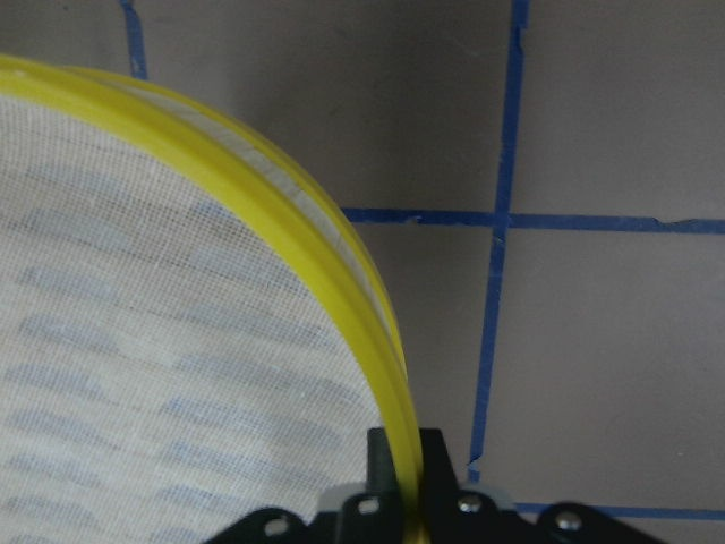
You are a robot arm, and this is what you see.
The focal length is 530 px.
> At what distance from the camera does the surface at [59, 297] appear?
Somewhere near 15 centimetres.
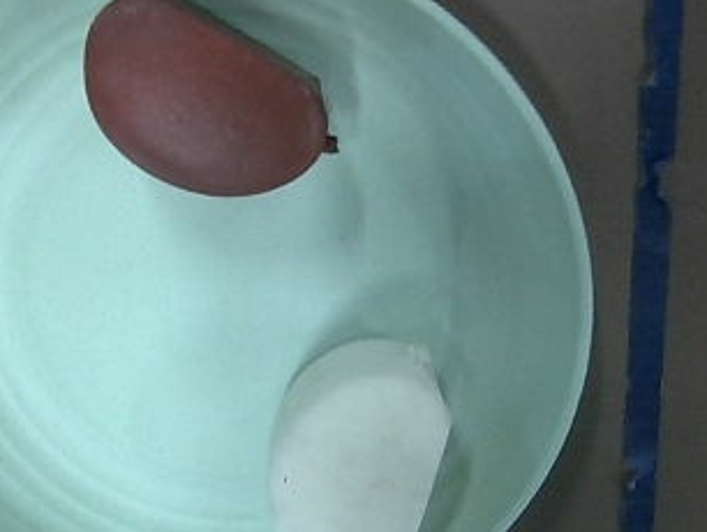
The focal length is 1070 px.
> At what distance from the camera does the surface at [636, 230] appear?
Somewhere near 30 centimetres.
